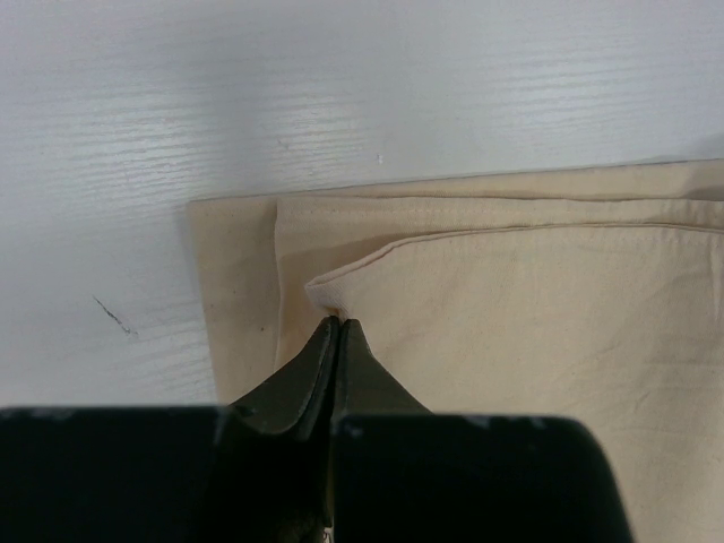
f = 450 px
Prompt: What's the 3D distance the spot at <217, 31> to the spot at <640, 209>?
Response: 19.0 cm.

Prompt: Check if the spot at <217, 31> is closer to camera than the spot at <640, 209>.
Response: Yes.

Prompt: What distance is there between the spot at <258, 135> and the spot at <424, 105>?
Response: 6.3 cm.

